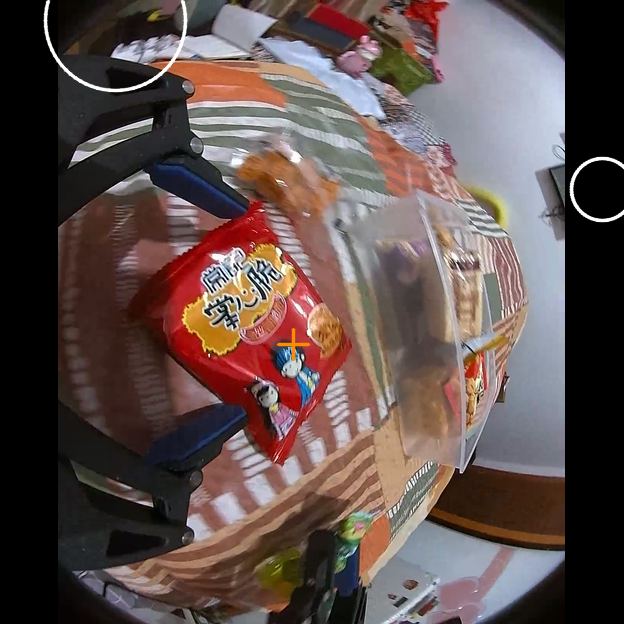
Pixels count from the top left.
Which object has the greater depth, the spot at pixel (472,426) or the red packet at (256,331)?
spot at pixel (472,426)
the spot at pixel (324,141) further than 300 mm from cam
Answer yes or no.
no
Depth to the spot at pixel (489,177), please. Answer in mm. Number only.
973
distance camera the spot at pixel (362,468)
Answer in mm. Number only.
172
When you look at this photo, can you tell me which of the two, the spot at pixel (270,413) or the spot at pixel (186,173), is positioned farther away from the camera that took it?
spot at pixel (270,413)
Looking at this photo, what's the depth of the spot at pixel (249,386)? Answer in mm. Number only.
105
